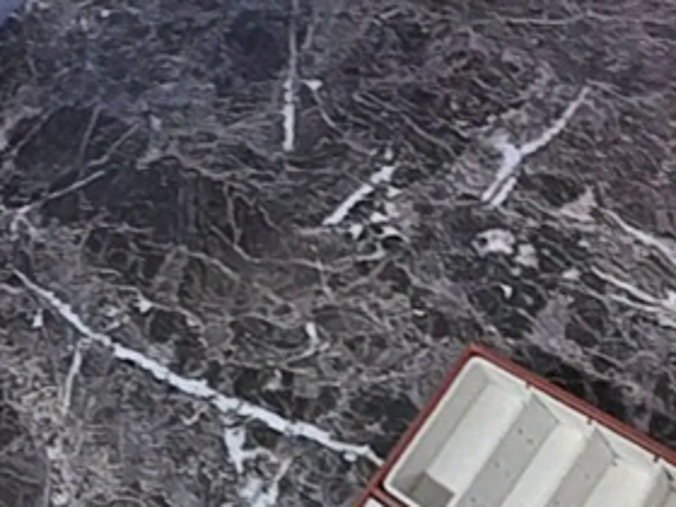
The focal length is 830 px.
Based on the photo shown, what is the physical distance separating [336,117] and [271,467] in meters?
0.17

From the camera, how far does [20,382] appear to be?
15.49 inches

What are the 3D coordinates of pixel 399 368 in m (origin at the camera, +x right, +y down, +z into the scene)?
(0.023, 0.043, 0.311)

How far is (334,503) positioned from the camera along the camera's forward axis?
291 millimetres

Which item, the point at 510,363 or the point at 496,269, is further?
the point at 496,269

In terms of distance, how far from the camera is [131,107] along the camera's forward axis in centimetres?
47.4

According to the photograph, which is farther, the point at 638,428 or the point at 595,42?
the point at 595,42

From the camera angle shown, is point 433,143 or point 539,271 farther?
point 433,143

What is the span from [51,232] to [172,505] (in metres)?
0.20

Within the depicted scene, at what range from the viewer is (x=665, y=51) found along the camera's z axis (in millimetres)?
334

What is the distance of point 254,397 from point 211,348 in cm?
3.5

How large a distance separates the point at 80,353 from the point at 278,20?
0.21m

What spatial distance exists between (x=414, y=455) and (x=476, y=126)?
0.15 metres

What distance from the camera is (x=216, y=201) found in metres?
0.40

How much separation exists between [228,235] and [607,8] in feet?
0.68

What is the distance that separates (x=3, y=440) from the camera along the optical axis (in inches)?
14.84

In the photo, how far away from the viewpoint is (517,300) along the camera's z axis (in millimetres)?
305

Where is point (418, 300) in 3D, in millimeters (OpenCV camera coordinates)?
(32, 18, 322)

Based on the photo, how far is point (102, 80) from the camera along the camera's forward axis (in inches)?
19.85

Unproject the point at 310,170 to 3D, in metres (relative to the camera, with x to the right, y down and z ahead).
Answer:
(-0.013, -0.039, 0.385)

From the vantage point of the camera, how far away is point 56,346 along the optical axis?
39.6 centimetres

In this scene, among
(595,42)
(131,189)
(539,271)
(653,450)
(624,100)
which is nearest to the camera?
(653,450)

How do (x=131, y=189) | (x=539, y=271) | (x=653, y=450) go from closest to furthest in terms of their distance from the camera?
1. (x=653, y=450)
2. (x=539, y=271)
3. (x=131, y=189)
